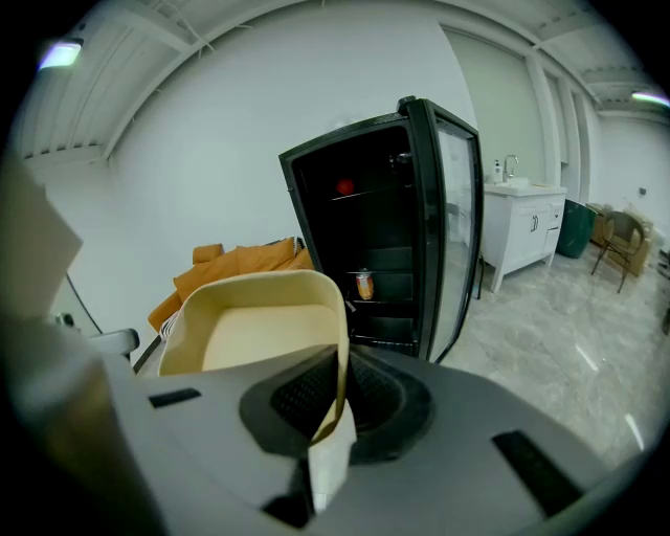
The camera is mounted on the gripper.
How far does the point at x=424, y=265 sit from the container at pixel x=262, y=327? Not visible? Then just say can't see it.

0.381 m

If you measured from the camera, would the point at x=292, y=135 or the point at x=264, y=298 be closer?

the point at x=264, y=298

